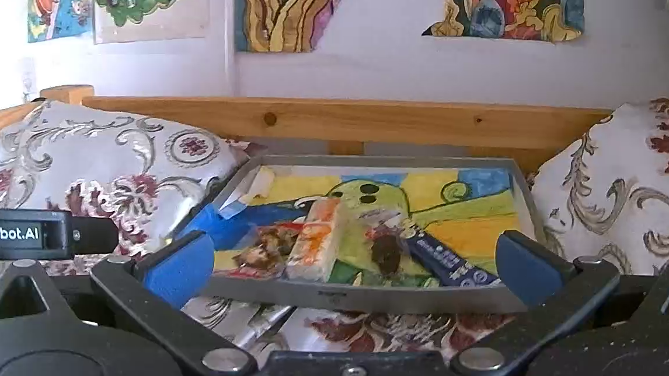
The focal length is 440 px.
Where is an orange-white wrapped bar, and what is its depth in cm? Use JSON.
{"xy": [318, 241], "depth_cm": 40.5}
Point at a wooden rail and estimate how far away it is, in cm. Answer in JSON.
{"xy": [350, 118], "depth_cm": 58.3}
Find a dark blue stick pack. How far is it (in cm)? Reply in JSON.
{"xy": [446, 261], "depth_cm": 38.8}
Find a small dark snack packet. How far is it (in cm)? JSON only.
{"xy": [386, 252], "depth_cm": 40.9}
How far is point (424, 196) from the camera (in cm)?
52.9
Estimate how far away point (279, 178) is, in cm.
58.7
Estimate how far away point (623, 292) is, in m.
0.072
